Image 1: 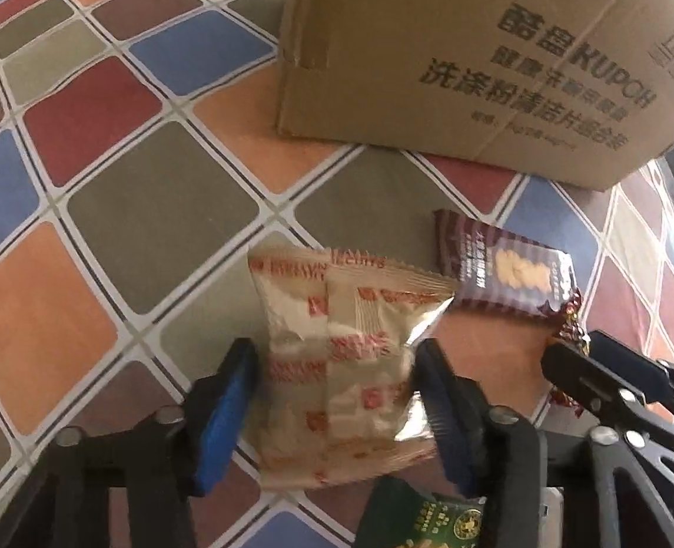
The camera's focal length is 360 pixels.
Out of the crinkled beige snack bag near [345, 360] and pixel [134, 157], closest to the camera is the crinkled beige snack bag near [345, 360].
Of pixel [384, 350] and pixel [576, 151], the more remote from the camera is pixel [576, 151].
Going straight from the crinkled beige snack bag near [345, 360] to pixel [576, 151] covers 17 centimeters.
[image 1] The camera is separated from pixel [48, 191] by 12 centimeters.
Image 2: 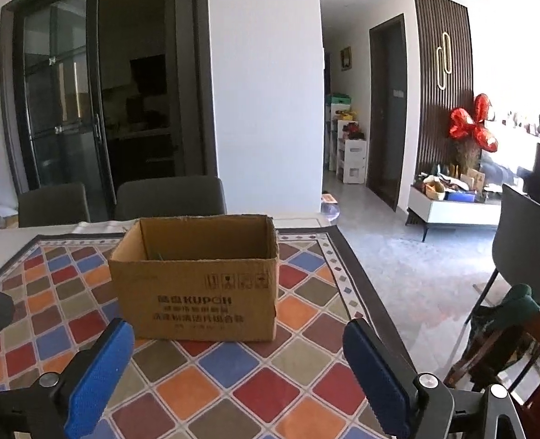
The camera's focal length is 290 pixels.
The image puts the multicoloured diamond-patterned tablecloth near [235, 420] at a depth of 28 centimeters.
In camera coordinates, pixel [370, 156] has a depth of 348 centimeters.
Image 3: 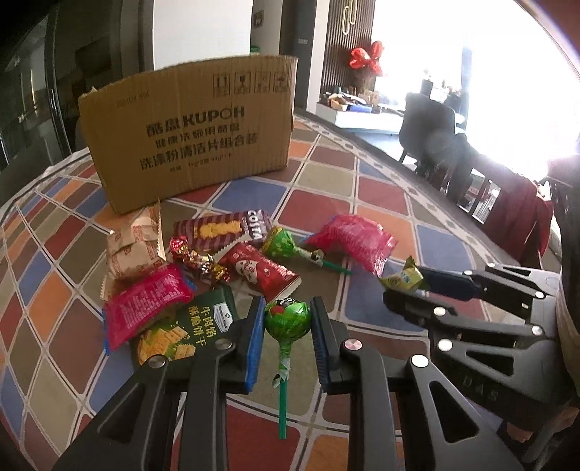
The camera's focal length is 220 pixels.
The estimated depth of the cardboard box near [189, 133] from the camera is 19 centimeters.
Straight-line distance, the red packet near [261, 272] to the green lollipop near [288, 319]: 5 centimeters.
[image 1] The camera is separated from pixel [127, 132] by 14 centimeters.
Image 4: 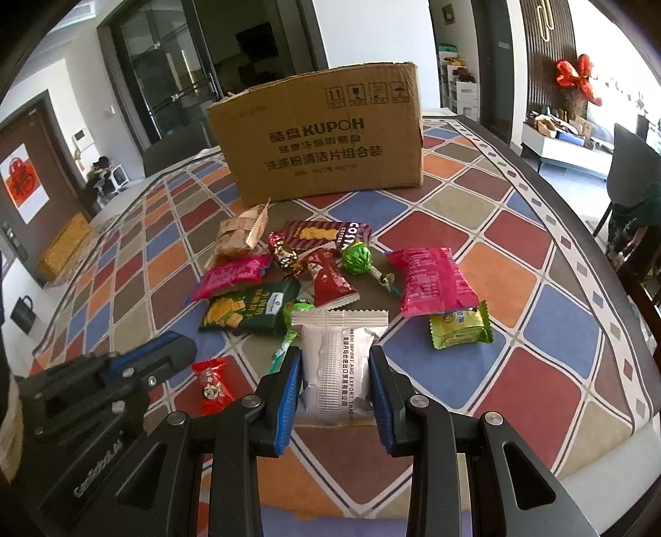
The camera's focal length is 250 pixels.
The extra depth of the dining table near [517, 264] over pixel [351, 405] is 9 centimeters.
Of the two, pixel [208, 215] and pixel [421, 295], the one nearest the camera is pixel [421, 295].
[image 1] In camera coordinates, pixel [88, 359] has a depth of 11 centimeters.
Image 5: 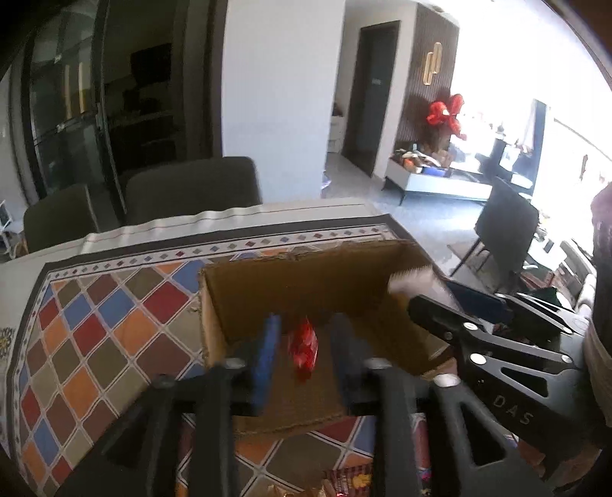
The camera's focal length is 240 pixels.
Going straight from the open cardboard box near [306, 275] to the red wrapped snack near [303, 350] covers 13 centimeters.
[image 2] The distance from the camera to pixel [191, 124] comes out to 159 centimeters.
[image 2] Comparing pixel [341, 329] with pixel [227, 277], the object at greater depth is pixel [341, 329].
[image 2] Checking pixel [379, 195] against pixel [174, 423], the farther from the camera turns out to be pixel [379, 195].
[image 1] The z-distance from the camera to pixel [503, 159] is 17 centimeters.
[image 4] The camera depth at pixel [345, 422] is 10 centimeters.
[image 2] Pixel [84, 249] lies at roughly 66 centimeters from the camera.
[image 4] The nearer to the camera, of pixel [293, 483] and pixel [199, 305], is pixel [293, 483].
